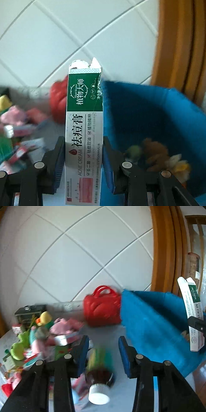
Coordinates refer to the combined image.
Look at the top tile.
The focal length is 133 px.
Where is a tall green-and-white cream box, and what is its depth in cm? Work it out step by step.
Pixel: (83, 134)
Edges: (65, 131), (102, 132)
Span in the image = sqrt((102 - 65)^2 + (132 - 131)^2) = 37 px
True span: about 3.1 cm
Distance = focal length * true span / span in the image = 133 * 3.1 / 37 = 11.1 cm
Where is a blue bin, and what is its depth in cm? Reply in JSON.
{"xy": [182, 120], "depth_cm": 45.3}
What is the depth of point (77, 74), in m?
0.12
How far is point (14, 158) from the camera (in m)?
0.41
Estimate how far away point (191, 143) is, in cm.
36.2
